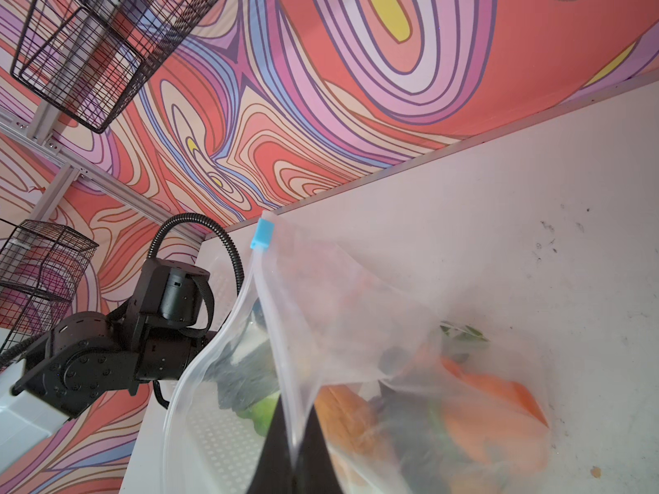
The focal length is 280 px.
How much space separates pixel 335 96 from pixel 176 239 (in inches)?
25.52

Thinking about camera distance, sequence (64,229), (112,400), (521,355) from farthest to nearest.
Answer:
(112,400)
(64,229)
(521,355)

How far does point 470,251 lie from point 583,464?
0.215m

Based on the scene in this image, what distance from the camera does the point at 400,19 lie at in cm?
37.3

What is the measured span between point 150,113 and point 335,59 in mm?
388

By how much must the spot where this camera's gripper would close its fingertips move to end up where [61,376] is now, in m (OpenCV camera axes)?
(-0.214, 0.054, 0.115)

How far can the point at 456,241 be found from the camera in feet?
1.357

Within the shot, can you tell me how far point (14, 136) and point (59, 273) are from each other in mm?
306

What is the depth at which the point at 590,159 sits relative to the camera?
374 millimetres

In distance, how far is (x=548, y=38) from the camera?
1.247ft

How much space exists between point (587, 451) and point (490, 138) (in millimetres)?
384

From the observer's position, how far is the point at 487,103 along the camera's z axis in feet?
1.487

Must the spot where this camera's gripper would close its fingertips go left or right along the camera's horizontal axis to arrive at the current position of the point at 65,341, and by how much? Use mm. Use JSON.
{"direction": "left", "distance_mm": 222}

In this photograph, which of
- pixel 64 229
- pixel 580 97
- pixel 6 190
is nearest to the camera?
pixel 580 97

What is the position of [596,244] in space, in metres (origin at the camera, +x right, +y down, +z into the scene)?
(0.280, -0.002, 0.332)

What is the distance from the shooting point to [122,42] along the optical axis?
388 mm

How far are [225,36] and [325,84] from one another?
166 mm

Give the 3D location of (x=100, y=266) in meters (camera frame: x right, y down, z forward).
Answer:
(-0.593, 0.049, 0.649)

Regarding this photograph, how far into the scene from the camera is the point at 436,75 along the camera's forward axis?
42.7 cm

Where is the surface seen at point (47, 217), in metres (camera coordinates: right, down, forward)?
(-0.654, -0.065, 0.564)

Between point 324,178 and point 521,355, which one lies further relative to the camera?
point 324,178

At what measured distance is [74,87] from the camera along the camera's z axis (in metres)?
0.419

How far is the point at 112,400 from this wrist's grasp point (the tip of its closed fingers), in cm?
81.2

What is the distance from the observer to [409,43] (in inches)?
15.59

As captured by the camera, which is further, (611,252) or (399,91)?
(399,91)

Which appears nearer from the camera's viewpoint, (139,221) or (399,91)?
(399,91)

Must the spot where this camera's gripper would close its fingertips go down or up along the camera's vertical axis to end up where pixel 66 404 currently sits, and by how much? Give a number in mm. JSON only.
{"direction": "down", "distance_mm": 79}
